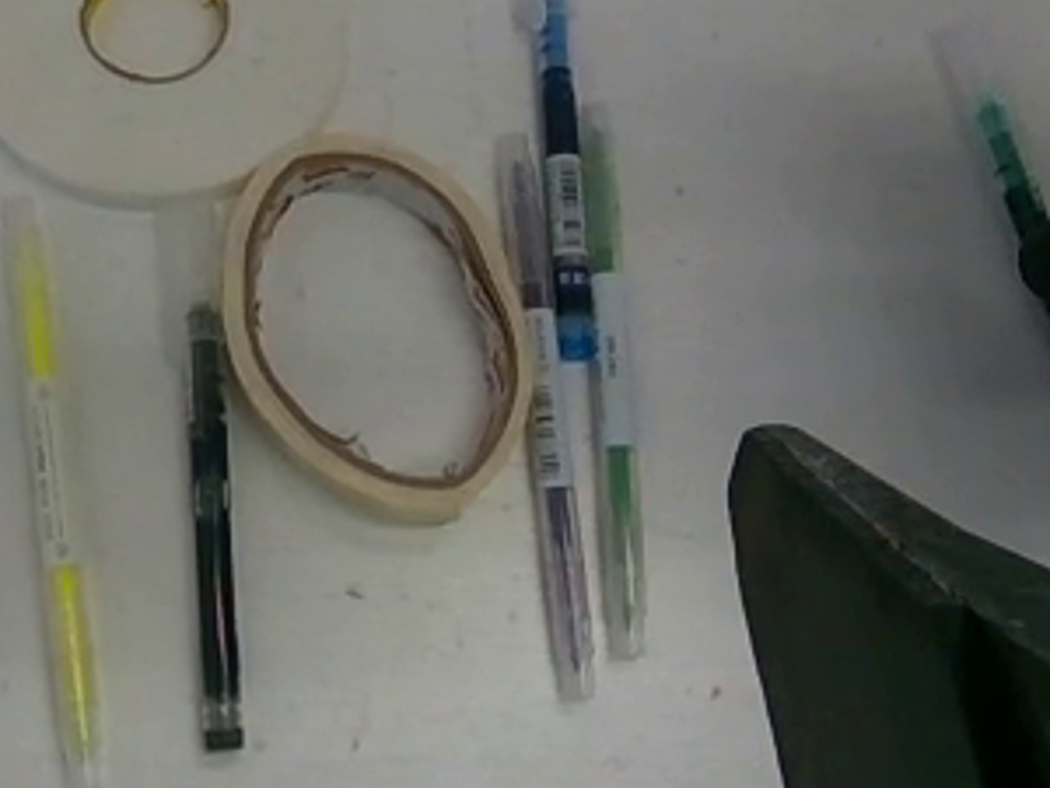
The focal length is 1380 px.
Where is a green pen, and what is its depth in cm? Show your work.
Location: (610, 302)
Opposite edges: (598, 106), (627, 655)
Size in the image = √((627 − 598)² + (655 − 106)²) = 550 px
Actual size ≈ 15.4 cm
Distance from the camera = focal length × actual size ÷ size in the image = 1380 × 15.4 ÷ 550 = 38.6 cm
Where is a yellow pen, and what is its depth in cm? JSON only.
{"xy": [19, 215], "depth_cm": 37.0}
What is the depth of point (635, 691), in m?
0.344
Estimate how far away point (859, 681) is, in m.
0.108
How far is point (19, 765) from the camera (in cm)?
32.4
